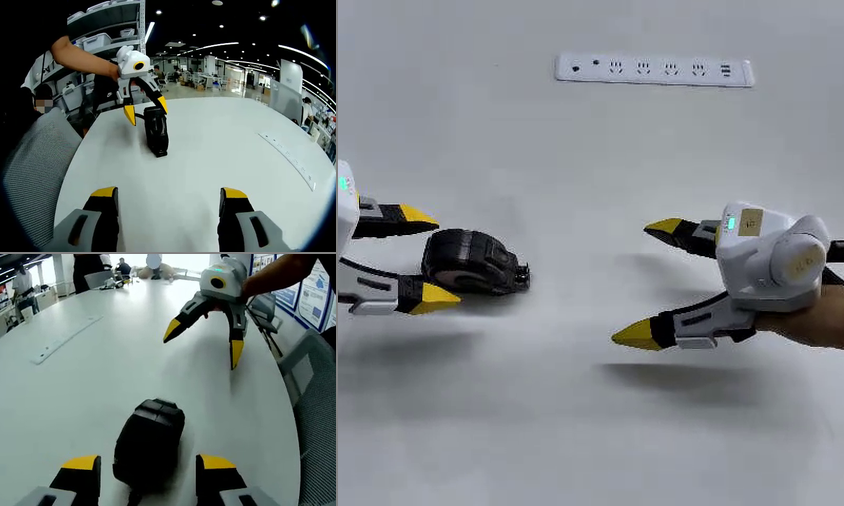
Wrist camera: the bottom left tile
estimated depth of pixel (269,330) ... 187 centimeters
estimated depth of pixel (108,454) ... 16 centimeters
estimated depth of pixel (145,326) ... 42 centimeters
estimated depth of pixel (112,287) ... 94 centimeters
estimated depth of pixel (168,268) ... 160 centimeters
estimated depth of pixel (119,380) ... 26 centimeters
